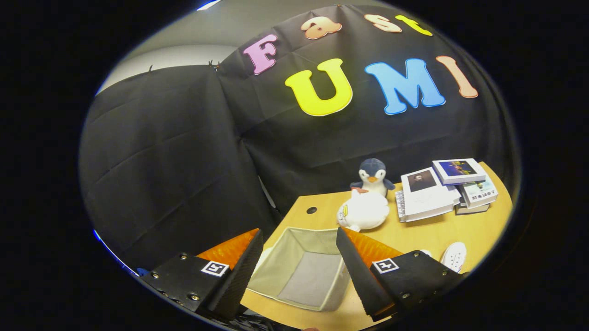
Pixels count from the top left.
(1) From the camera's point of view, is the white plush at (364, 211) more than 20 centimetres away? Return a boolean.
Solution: True
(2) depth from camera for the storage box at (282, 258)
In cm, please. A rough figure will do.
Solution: Approx. 35 centimetres
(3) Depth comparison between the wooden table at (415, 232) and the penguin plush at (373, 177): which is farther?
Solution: The penguin plush
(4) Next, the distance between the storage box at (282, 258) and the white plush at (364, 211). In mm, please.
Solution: Approx. 301 millimetres
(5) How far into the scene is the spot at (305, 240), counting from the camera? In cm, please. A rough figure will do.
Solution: Approx. 39 centimetres
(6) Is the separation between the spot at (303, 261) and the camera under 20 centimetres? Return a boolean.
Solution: False
